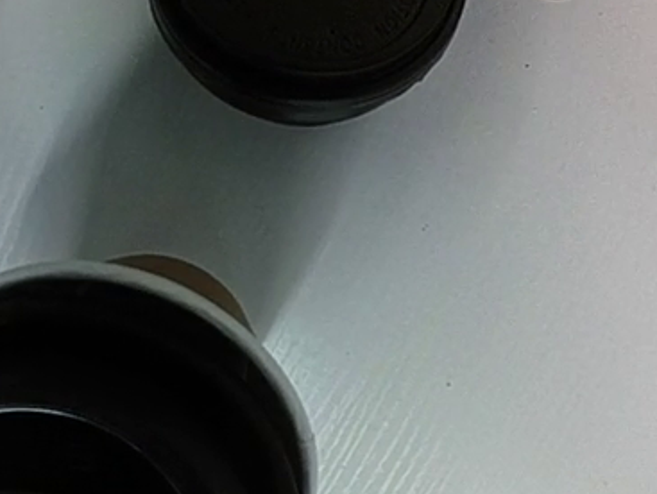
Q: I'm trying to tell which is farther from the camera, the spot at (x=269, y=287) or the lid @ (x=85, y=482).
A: The spot at (x=269, y=287)
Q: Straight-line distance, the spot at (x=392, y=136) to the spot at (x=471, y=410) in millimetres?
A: 101 millimeters
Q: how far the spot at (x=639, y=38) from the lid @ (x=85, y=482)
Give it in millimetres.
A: 226 millimeters
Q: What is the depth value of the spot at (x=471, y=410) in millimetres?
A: 216 millimeters
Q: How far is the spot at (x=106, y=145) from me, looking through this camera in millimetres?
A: 185 millimeters
